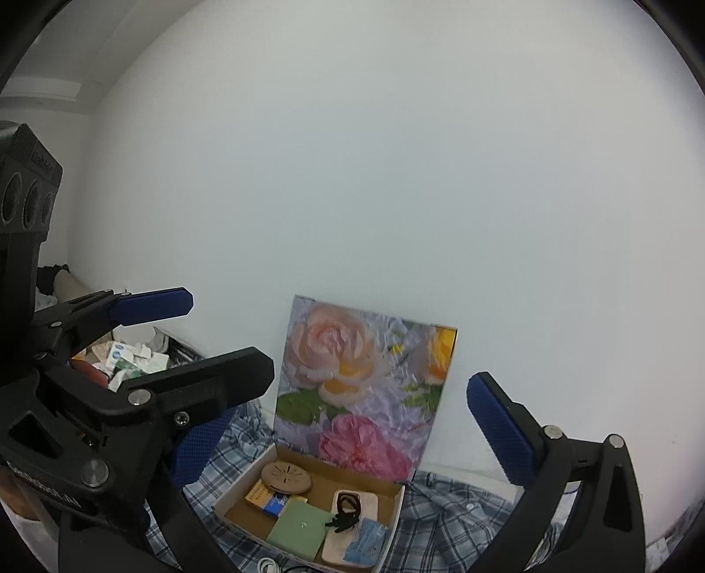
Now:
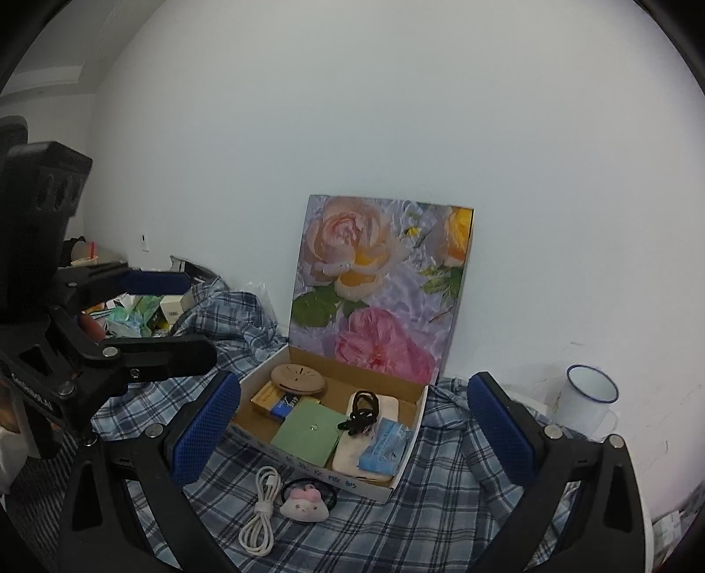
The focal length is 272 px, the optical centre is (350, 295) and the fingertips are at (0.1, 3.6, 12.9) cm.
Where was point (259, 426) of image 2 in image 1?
[255, 522]
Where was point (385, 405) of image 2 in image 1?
[366, 503]
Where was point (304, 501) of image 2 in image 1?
out of view
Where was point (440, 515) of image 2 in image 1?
out of view
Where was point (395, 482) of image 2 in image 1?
[376, 569]
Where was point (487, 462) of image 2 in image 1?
[456, 548]
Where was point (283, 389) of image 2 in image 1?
[273, 489]
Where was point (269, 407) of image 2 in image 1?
[261, 505]
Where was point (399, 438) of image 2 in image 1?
[379, 536]
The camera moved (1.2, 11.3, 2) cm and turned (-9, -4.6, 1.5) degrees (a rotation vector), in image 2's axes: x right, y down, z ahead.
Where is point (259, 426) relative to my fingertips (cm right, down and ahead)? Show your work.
Same point in image 1: (255, 522)
Lens distortion: too large to triangulate
Estimated depth ~ 31.7 cm
Right of the camera ~ -12.1 cm
Down from the camera ~ 17.4 cm
From the fingertips = (right, down, depth) - fingertips = (-12.1, 17.4, 31.7) - (0.1, 3.6, 12.9) = (-12.2, 13.8, 18.8) cm
Between the fingers? no
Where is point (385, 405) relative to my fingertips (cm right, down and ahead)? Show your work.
Same point in image 1: (366, 503)
Lens distortion: too large to triangulate
Estimated depth ~ 35.7 cm
Right of the camera ~ 4.8 cm
Down from the camera ~ 15.5 cm
From the fingertips = (right, down, depth) - fingertips = (4.8, 15.5, 35.7) - (0.1, 3.6, 12.9) = (4.7, 11.9, 22.8) cm
Between the fingers? no
